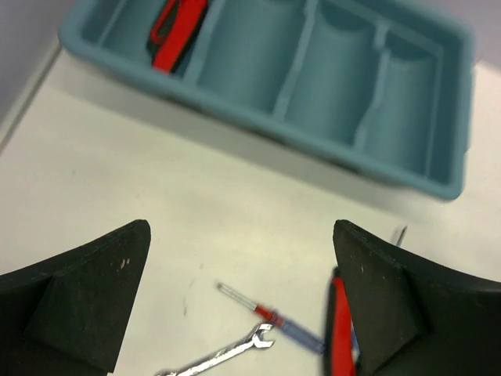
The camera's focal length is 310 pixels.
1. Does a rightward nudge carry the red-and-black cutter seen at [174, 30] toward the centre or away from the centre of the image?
toward the centre
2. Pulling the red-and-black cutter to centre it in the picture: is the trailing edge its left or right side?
left
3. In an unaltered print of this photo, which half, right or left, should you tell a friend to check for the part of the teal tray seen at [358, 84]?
right
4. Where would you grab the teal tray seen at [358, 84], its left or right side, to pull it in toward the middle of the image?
left
